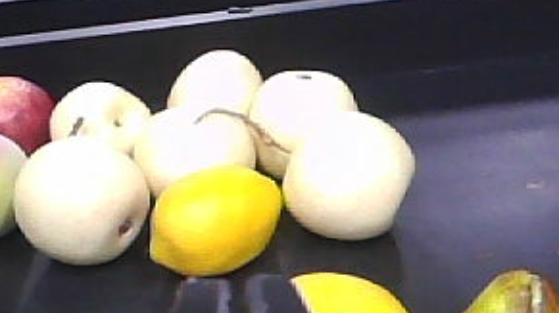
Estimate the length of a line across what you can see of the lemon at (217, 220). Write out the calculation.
True size: about 7.9 cm
Edges: (150, 220), (277, 220)
Size in the image = 277 - 150 = 127 px
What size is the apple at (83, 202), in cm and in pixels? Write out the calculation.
True size: about 8.4 cm
Edges: (25, 166), (136, 235)
Size in the image = sqrt((136 - 25)^2 + (235 - 166)^2) = 131 px
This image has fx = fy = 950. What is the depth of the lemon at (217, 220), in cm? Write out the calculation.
Depth = focal length * true size / size in the image = 950 * 7.9 / 127 = 59.1 cm
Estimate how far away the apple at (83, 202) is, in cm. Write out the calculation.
Depth = focal length * true size / size in the image = 950 * 8.4 / 131 = 60.9 cm
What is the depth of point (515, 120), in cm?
73.4
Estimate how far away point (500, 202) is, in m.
0.633
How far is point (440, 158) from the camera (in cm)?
69.5
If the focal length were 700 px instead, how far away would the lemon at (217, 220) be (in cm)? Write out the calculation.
Depth = focal length * true size / size in the image = 700 * 7.9 / 127 = 43.5 cm
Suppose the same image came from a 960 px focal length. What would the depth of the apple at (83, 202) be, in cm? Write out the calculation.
Depth = focal length * true size / size in the image = 960 * 8.4 / 131 = 61.6 cm
